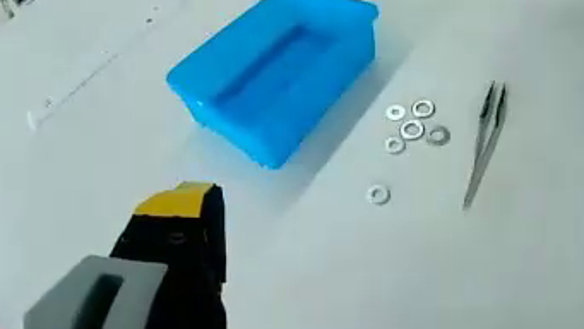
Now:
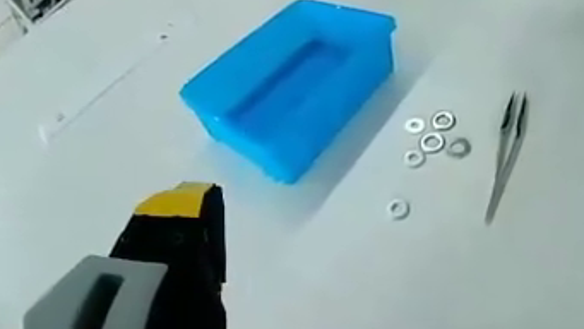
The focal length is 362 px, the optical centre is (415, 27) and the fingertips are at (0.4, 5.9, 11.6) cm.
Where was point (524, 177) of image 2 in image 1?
[502, 167]
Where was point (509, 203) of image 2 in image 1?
[487, 191]
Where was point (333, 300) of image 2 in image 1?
[318, 285]
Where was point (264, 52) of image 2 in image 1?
[249, 37]
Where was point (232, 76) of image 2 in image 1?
[217, 61]
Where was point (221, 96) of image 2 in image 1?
[207, 82]
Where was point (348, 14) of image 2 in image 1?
[332, 1]
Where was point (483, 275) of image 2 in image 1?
[462, 262]
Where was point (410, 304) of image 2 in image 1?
[391, 289]
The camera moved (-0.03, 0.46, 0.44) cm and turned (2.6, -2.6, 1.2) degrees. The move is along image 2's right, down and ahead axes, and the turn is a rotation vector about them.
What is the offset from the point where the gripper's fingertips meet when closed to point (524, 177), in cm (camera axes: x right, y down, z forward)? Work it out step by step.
Match in image 1: (502, 167)
Lens distortion: too large to triangulate
Estimated depth ≈ 23.0 cm
Right of the camera ≈ 7.6 cm
Down from the camera ≈ 10.5 cm
Offset = (right, down, depth) − fingertips = (7.6, 10.5, 23.0) − (0.4, 5.9, 11.6) = (7.2, 4.6, 11.4) cm
Is that point where the fingertips would close? no
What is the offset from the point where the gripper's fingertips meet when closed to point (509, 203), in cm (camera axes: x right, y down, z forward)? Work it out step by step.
Match in image 1: (487, 191)
Lens distortion: too large to triangulate
Estimated depth ≈ 21.4 cm
Right of the camera ≈ 6.2 cm
Down from the camera ≈ 11.6 cm
Offset = (right, down, depth) − fingertips = (6.2, 11.6, 21.4) − (0.4, 5.9, 11.6) = (5.8, 5.7, 9.8) cm
Is that point where the fingertips would close? no
